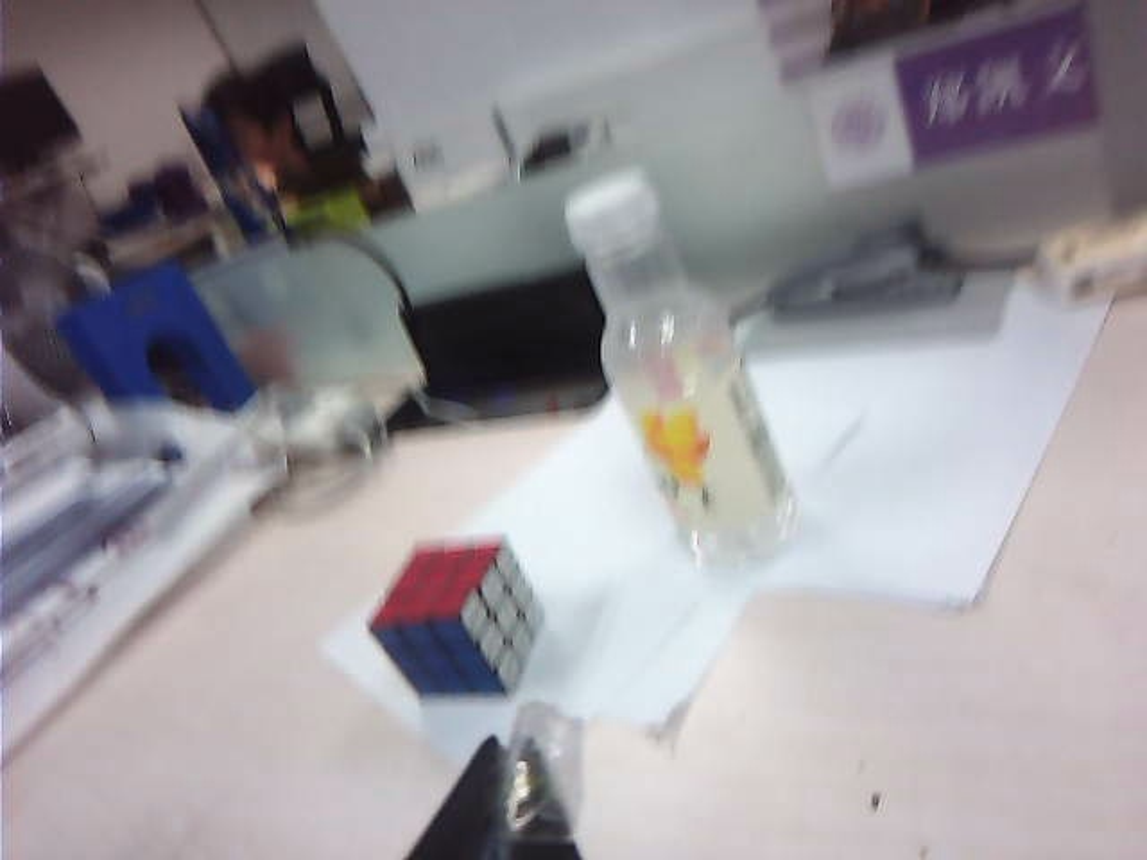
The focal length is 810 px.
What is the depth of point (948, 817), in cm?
27.7
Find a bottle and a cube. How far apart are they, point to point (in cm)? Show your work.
Bottle: at (671, 359), depth ~ 36.7 cm
Cube: at (456, 622), depth ~ 38.2 cm
Gap in the image plane ~ 15.8 cm
Depth gap = 38.2 - 36.7 = 1.5 cm
Distance = sqrt(gap in the image plane**2 + depth gap**2) = sqrt(15.8**2 + 1.5**2) = 15.9 cm
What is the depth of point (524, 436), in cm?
65.2
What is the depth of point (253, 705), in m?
0.485
